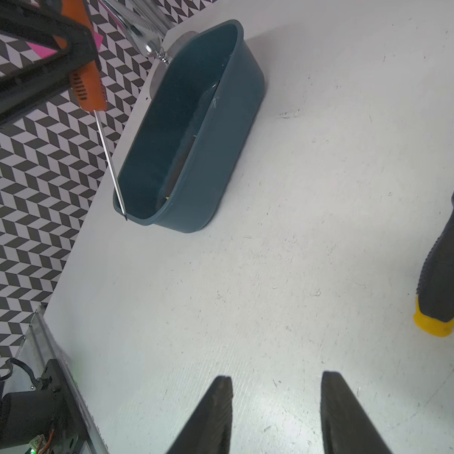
The black-handled screwdriver at column 449, row 271 is positioned to the gripper's right.
The distance from the fingertips to the orange-and-grey screwdriver at column 86, row 82 is 19.5 cm.
Measured at the fingertips, my distance to the teal storage box at column 230, row 87 is 26.8 cm.
In the wrist view, the vertical jog that puts the tool tip in line with the black-handled screwdriver at column 449, row 271 is 1.1 cm up.
